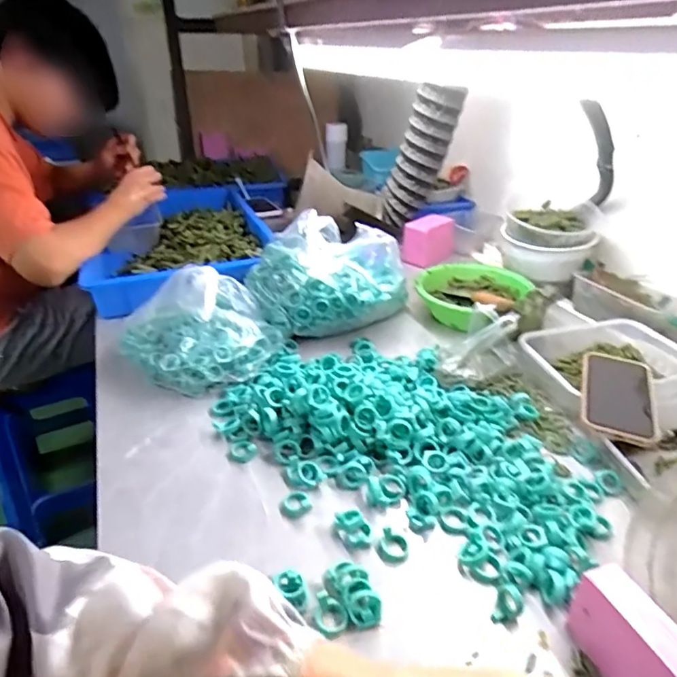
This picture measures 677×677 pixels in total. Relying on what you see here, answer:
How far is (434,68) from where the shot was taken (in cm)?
119.0

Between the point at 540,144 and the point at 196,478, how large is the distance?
1.033 meters

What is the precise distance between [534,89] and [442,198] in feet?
1.054

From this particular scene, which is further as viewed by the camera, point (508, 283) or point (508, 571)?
point (508, 283)

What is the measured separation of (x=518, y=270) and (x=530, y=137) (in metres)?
0.371

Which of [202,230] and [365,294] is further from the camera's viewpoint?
[202,230]

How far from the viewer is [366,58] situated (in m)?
1.069

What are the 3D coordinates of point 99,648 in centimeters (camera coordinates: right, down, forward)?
(-12.3, 16.0, 26.0)

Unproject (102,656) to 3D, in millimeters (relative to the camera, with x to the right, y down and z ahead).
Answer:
(-121, 163, 258)

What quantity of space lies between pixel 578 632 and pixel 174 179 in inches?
61.77

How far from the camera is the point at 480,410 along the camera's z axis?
63.3 centimetres

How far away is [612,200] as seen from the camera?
90.8 centimetres

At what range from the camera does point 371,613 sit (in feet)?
1.392

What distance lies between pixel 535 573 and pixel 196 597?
319mm

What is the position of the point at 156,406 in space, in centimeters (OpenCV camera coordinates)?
(-25.0, 9.4, 69.4)

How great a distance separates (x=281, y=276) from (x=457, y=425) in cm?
35.8

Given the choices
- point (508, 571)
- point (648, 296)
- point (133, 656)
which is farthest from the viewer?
point (648, 296)

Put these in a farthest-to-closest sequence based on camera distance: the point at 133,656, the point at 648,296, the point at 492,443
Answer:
the point at 648,296, the point at 492,443, the point at 133,656

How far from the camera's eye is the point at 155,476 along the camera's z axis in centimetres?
57.9

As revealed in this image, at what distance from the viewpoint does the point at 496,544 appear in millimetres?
494

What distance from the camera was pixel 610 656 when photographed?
0.388 meters

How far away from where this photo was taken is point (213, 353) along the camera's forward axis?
2.306ft
